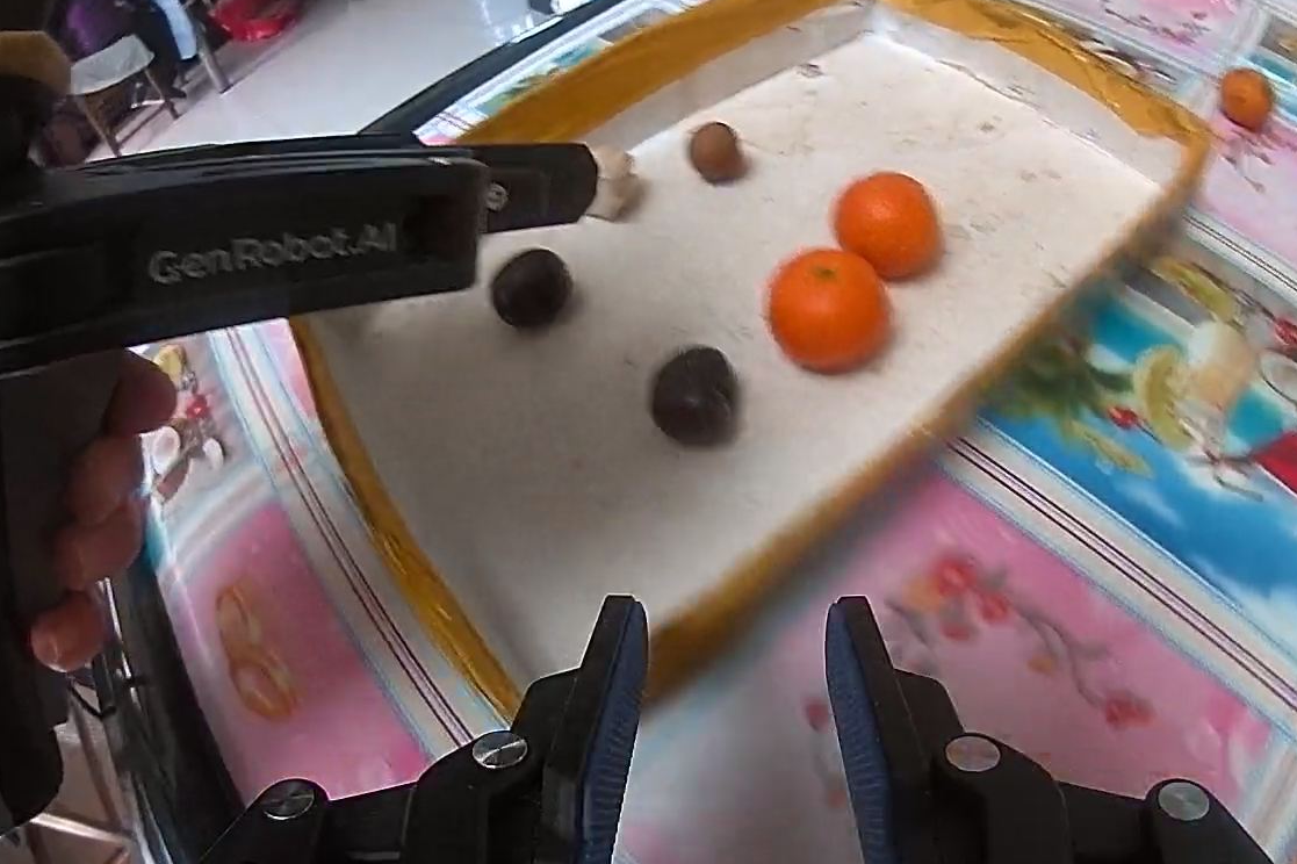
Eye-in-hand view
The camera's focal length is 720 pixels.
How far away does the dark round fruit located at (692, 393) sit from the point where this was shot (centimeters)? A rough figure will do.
approximately 19 cm

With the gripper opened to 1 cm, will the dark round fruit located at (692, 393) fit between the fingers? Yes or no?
no

